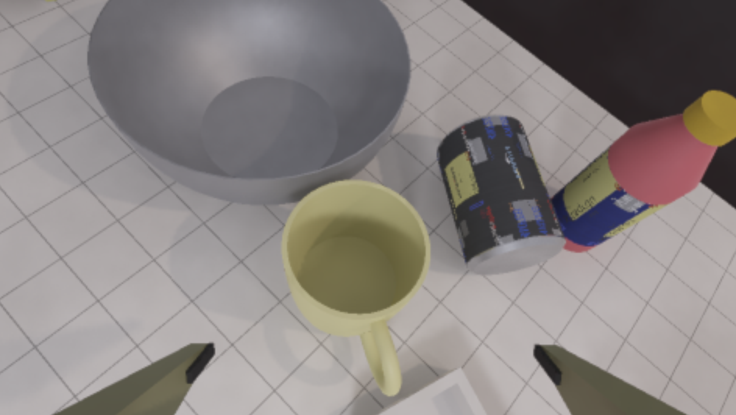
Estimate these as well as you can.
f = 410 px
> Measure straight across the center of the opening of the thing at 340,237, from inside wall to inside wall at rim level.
roughly 82 mm
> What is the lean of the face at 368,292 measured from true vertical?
roughly 90°
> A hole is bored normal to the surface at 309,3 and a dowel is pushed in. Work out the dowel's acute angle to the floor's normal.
roughly 73°
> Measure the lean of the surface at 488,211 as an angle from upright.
roughly 47°
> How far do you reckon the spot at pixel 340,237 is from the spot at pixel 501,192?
roughly 127 mm
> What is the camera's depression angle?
roughly 62°
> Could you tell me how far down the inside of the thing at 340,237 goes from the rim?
roughly 76 mm
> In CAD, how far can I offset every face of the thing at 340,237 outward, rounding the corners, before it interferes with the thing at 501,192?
roughly 44 mm
